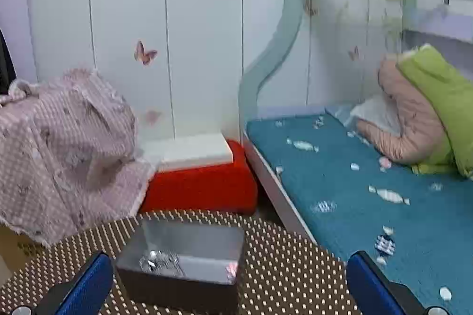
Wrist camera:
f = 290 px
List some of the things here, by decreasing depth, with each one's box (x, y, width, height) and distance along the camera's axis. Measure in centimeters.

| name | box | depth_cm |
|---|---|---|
| red storage ottoman | [140, 140, 118, 74] | 144.8 |
| silver jewelry | [139, 250, 46, 27] | 31.1 |

